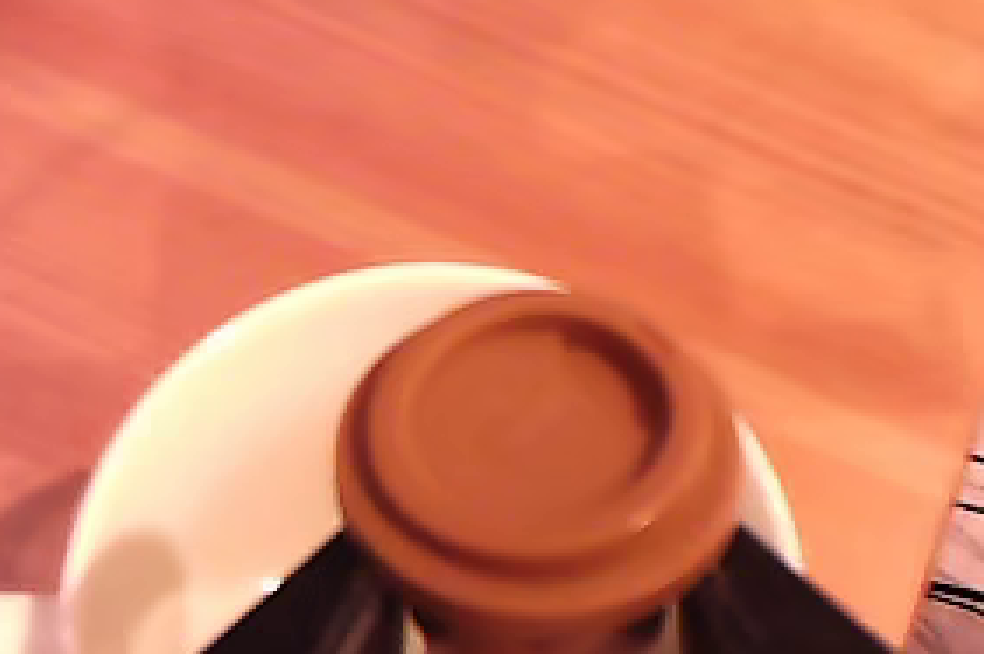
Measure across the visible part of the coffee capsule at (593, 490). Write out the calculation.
True size ≈ 2.6 cm
Edges: (404, 595), (729, 416)
Size in the image = √((729 - 404)² + (595 - 416)²) = 371 px
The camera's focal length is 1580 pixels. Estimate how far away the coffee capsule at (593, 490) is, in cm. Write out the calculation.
Depth = focal length · true size / size in the image = 1580 · 2.6 / 371 = 11.1 cm
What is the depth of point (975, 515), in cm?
106.3
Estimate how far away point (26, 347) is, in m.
0.28
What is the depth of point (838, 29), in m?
0.33
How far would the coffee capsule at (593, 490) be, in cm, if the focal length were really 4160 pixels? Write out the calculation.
Depth = focal length · true size / size in the image = 4160 · 2.6 / 371 = 29.2 cm
